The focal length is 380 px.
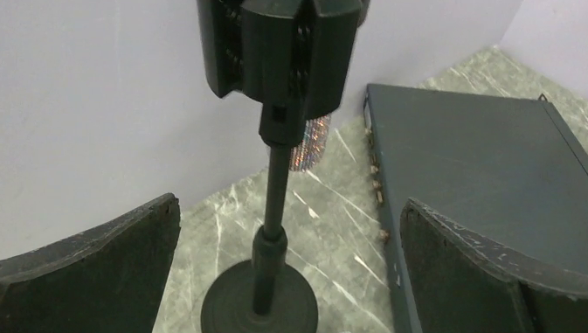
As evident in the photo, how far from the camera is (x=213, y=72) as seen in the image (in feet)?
0.416

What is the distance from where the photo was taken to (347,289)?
392 millimetres

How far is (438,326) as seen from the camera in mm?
106

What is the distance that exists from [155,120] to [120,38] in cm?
8.2

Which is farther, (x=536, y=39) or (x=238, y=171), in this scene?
(x=536, y=39)

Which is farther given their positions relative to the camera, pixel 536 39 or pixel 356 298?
pixel 536 39

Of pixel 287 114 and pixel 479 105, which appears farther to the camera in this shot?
pixel 479 105

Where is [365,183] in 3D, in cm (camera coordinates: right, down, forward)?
(9.3, 2.3, 48.9)

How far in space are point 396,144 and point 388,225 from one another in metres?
0.113

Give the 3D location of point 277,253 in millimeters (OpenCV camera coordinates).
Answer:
(-11, 59, 259)

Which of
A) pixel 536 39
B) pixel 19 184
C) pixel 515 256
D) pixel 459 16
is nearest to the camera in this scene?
pixel 515 256

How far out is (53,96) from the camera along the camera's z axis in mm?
264

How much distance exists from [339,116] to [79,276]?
480mm

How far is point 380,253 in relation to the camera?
1.392 ft

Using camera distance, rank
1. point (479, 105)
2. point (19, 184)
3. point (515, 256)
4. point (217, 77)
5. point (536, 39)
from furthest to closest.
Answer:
1. point (536, 39)
2. point (479, 105)
3. point (19, 184)
4. point (217, 77)
5. point (515, 256)

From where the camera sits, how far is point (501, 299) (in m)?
0.072

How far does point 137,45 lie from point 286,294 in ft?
0.835

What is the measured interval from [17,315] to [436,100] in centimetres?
54.5

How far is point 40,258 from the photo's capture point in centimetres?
8.5

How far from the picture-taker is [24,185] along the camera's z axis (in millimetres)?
291

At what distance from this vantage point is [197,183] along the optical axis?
423 mm

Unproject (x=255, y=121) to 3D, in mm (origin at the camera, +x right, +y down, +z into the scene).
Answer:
(-43, -50, 426)

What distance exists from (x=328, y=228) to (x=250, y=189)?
107 mm
